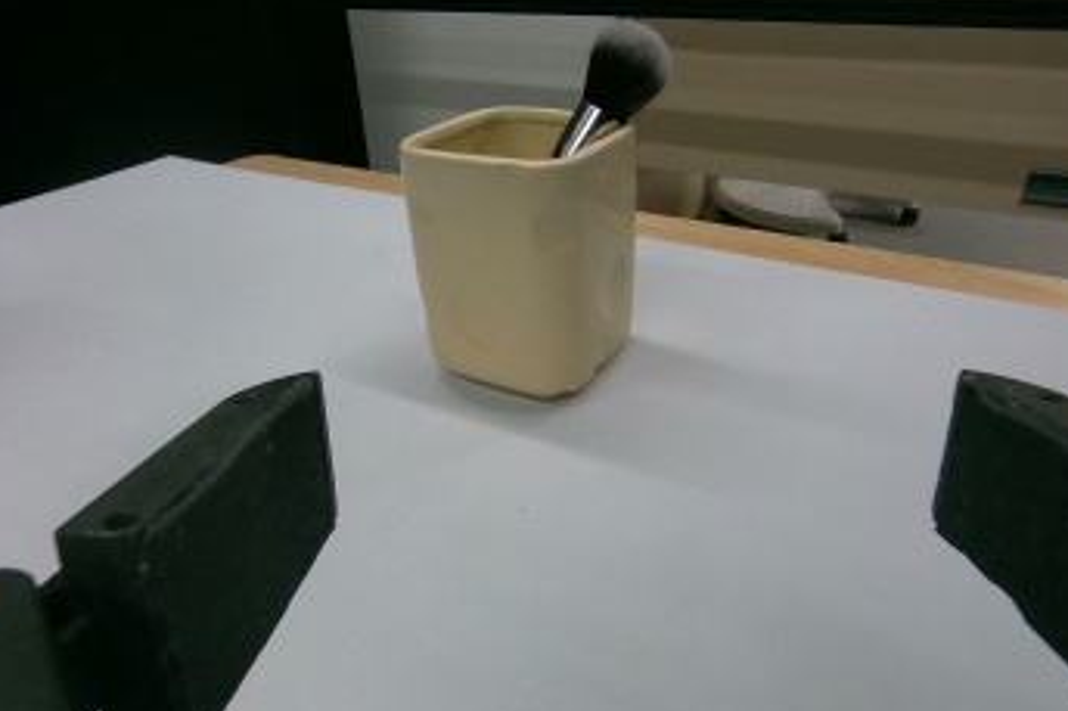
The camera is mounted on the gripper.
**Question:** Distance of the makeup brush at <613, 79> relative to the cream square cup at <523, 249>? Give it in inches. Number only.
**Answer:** 3.2

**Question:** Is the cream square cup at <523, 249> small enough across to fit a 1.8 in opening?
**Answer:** No.

